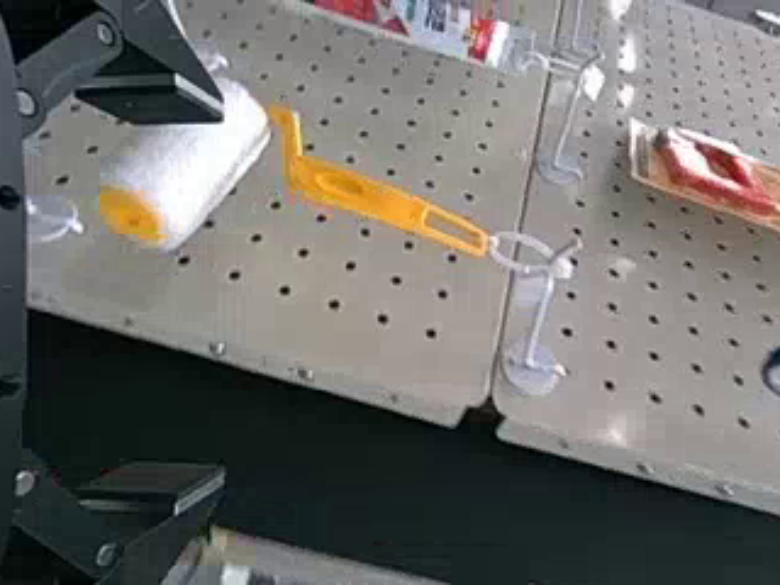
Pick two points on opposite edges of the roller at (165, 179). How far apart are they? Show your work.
Physical size: about 8.2 cm
Opposite edges: (114, 231), (250, 95)
Apparent size = sqrt((250 - 114)^2 + (231 - 95)^2) = 192 px
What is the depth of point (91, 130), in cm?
33.2
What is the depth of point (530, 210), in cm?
38.5
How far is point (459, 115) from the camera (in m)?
0.427
